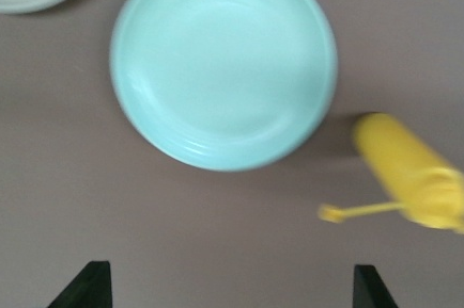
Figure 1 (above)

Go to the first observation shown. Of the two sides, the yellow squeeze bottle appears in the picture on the right.
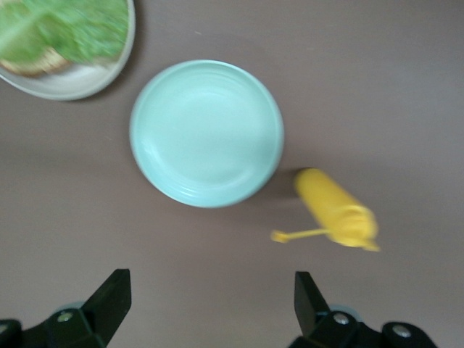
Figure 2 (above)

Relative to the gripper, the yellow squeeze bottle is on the right.
